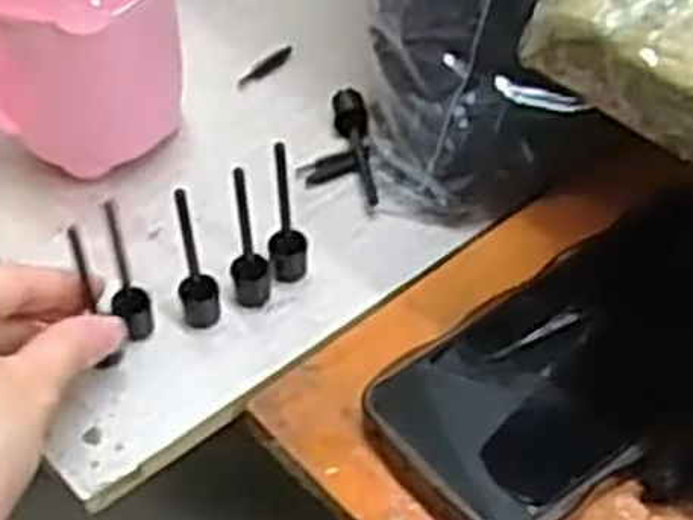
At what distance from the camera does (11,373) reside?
0.34 m

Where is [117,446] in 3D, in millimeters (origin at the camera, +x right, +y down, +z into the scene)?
(-80, 65, 397)

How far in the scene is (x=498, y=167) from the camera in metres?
0.46

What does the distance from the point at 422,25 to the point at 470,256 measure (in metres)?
0.09

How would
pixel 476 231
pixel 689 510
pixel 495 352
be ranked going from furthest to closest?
pixel 495 352, pixel 476 231, pixel 689 510

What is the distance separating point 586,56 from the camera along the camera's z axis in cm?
32.6

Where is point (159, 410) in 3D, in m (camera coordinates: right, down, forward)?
(-0.067, 0.054, 0.408)

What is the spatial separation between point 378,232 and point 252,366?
8.1 cm

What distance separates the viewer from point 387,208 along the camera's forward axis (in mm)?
471

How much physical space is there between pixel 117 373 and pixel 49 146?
11.0cm

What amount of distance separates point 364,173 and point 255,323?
3.36 inches

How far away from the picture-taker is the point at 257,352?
0.42 m

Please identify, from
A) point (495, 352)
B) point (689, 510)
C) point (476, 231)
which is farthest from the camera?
point (495, 352)

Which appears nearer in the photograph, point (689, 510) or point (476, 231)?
point (689, 510)

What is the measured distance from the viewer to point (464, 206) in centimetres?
46.4

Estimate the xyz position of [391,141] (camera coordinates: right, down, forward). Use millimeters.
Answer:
(18, -47, 472)

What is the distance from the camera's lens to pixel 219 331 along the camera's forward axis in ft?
1.41

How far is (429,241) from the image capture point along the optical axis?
461 mm

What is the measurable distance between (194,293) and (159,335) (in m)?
0.02

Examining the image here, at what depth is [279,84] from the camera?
1.728 feet

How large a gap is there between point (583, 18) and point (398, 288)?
149 millimetres
